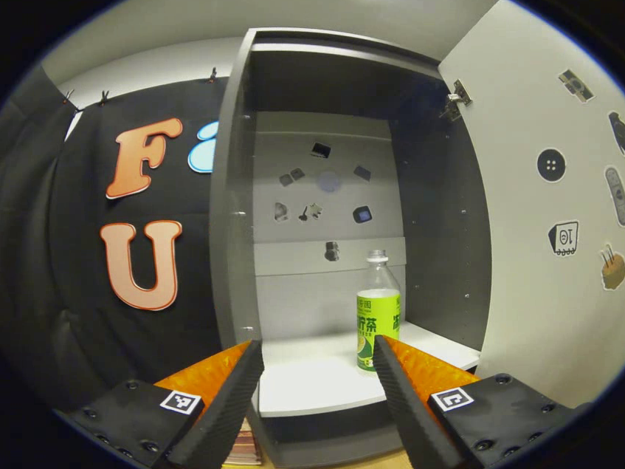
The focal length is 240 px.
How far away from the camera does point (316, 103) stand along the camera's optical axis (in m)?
0.497

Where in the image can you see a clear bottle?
(378, 313)

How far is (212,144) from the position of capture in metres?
0.623

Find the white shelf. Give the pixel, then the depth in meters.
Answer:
(317, 380), 0.293 meters

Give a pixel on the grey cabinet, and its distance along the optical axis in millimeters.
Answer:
(229,210), 218 millimeters

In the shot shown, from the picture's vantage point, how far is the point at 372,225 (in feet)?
1.710

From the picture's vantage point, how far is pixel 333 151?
21.08 inches

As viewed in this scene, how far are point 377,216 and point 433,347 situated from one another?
0.344 meters

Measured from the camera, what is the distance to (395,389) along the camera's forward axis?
0.087 m

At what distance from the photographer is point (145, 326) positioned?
1.790 feet

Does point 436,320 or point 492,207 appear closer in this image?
point 492,207

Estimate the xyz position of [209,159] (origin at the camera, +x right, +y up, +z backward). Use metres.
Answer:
(-0.303, 0.251, -0.615)

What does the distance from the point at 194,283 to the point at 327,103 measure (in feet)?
2.085

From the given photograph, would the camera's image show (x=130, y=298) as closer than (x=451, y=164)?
No

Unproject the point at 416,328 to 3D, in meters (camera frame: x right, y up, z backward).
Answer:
(0.239, -0.246, -0.466)

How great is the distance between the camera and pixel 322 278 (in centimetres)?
49.3

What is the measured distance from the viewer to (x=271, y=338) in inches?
18.74

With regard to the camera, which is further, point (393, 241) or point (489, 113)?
point (393, 241)

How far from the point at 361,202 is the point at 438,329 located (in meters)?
0.363

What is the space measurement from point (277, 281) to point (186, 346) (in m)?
0.417
